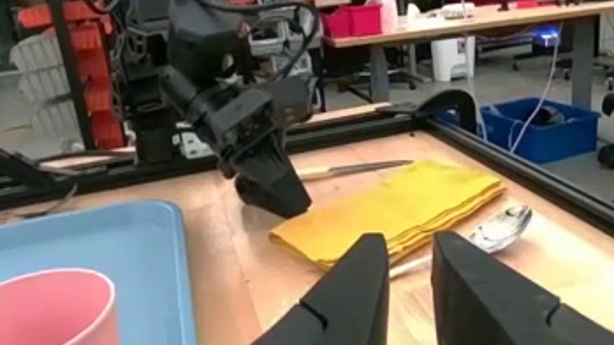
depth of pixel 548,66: 352.4 cm.
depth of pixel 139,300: 46.2 cm.
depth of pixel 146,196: 67.1 cm.
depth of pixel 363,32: 222.2 cm.
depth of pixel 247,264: 50.1 cm.
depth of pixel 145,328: 42.5 cm.
